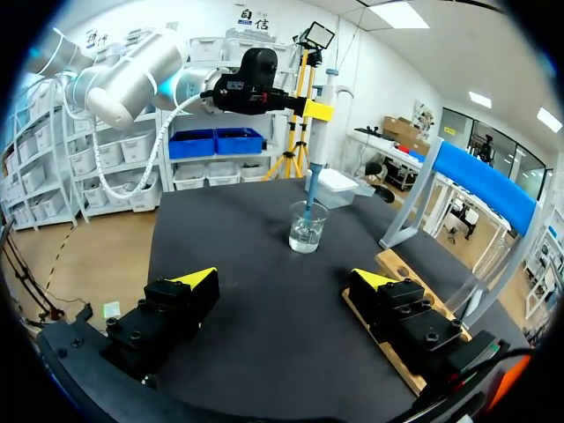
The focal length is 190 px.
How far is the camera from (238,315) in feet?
0.73

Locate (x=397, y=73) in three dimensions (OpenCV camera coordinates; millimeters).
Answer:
(2117, -2513, 2391)

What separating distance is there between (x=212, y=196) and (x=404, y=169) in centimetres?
322.5

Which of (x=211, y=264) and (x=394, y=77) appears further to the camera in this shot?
(x=394, y=77)

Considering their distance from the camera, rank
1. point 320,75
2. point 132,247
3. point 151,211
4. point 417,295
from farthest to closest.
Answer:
point 320,75
point 151,211
point 132,247
point 417,295

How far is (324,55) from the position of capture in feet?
6.07

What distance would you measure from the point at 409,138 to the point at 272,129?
230.7 centimetres

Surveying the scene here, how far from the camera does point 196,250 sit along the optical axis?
315mm

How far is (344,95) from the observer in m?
2.28

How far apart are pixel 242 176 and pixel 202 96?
1.76m

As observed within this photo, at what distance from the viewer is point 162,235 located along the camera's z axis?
1.078 ft

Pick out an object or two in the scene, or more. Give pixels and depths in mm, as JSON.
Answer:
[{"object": "white tip box", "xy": [339, 188], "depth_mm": 477}]

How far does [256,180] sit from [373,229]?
57.43 inches

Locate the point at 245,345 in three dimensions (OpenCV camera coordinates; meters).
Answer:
(-0.052, 0.179, 0.186)

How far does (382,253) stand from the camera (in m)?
0.24

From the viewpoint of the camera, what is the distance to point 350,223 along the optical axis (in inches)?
17.83

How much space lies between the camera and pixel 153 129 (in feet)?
4.83

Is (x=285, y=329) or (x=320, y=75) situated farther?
(x=320, y=75)
